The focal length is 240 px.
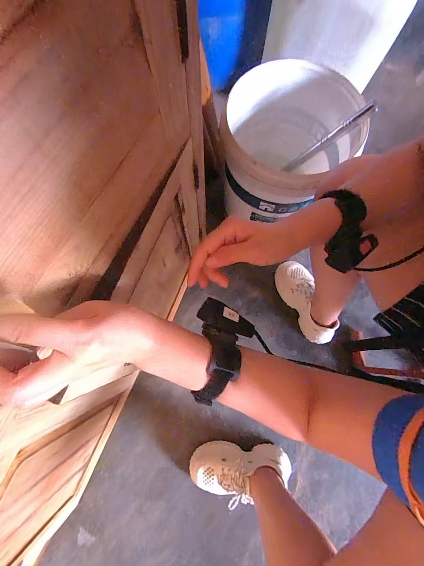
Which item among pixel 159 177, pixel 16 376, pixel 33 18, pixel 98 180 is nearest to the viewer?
pixel 33 18

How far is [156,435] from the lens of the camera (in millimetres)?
692

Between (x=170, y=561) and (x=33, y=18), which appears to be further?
(x=170, y=561)

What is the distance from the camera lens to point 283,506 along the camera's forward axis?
0.504 m

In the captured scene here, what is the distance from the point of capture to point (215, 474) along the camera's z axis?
61.7 cm

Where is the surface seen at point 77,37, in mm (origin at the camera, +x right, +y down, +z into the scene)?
(-77, -140, 138)

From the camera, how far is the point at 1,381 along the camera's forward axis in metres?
0.141

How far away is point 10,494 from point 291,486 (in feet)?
2.293

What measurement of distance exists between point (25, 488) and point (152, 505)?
1.532 feet

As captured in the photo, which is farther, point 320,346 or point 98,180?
point 320,346

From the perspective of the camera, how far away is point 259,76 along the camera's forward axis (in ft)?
1.815

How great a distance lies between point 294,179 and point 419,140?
7.78 inches

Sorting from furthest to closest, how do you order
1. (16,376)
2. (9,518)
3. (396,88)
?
(396,88), (9,518), (16,376)

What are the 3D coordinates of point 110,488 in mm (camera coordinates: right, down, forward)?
(-282, 571, 672)

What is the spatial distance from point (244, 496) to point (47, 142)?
0.757 m

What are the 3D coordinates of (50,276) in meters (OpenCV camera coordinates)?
(-0.133, -0.005, 0.199)

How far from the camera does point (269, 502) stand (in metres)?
0.508

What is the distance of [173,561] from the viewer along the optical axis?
2.132 feet

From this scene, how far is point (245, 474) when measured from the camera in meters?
0.590

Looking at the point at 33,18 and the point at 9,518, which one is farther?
the point at 9,518

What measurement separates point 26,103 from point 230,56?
3.445ft

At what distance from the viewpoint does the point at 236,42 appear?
826 millimetres

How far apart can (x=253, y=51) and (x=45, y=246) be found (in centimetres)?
109.7
